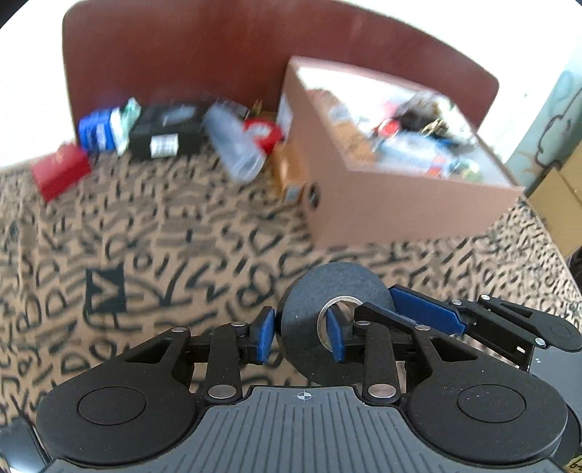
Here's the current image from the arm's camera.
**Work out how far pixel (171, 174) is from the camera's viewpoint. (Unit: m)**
Roughly 0.307 m.

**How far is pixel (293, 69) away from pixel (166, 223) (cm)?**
Roughly 26.2 cm.

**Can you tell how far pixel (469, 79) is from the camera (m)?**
Roughly 0.420 m.

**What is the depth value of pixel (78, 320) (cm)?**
Roughly 18.0 cm.

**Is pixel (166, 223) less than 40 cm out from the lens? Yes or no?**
Yes.

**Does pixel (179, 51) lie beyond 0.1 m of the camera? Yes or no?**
Yes.

